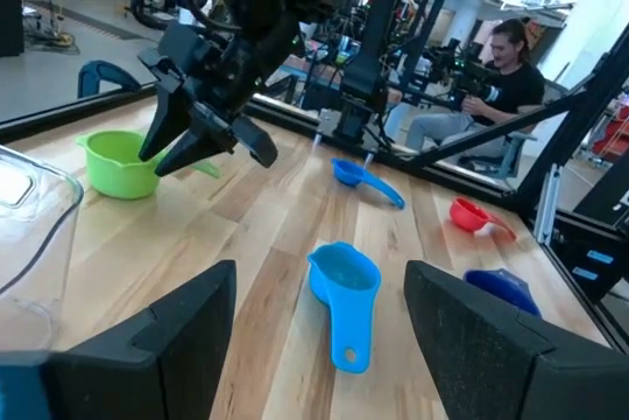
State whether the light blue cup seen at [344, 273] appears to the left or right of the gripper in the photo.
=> right
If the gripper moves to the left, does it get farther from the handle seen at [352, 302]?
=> yes
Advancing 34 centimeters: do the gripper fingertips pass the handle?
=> yes
